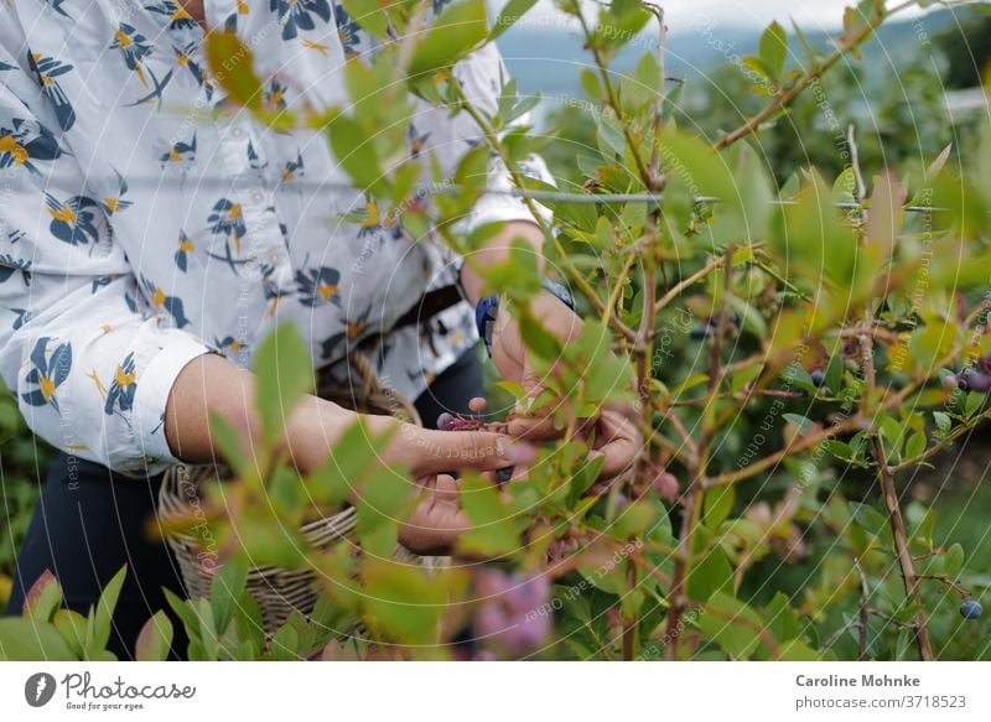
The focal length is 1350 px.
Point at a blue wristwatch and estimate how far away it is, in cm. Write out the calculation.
Pixel: (493, 310)
Endpoints: (475, 323), (566, 289)
Span in the image = sqrt((566 - 475)^2 + (323 - 289)^2) = 97 px
Physical span ≈ 7.1 cm
Depth = focal length * physical span / span in the image = 1350 * 7.1 / 97 = 98.8 cm
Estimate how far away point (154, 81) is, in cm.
105.8
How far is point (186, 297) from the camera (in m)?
1.137
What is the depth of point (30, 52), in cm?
102.5
